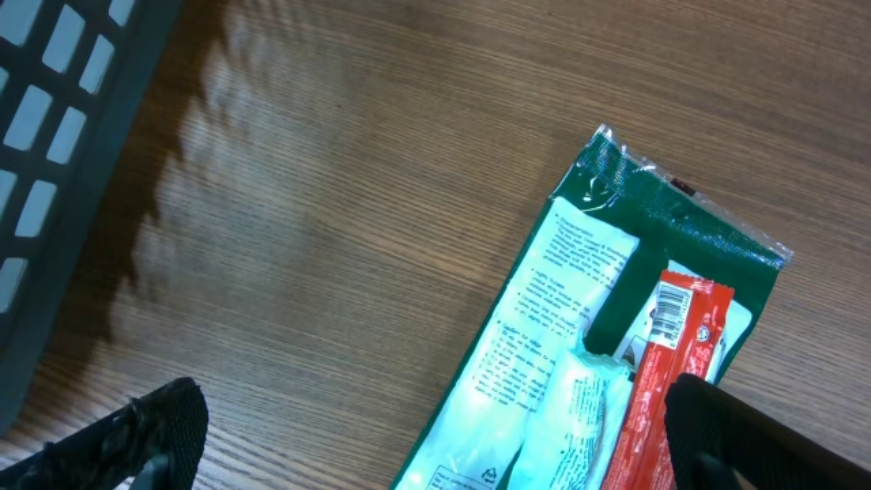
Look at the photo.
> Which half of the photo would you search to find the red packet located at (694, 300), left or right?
right
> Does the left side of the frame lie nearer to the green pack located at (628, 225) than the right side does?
no
